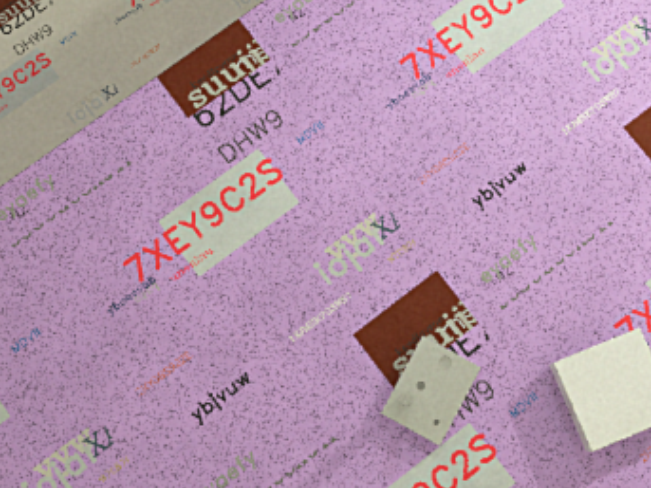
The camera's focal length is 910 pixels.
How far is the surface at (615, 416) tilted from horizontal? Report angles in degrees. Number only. 0
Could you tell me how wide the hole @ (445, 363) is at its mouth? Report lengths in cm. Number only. 1.3
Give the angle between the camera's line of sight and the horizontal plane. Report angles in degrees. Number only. 78
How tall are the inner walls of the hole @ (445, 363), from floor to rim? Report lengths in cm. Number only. 0.4
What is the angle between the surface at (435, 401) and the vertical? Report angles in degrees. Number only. 90
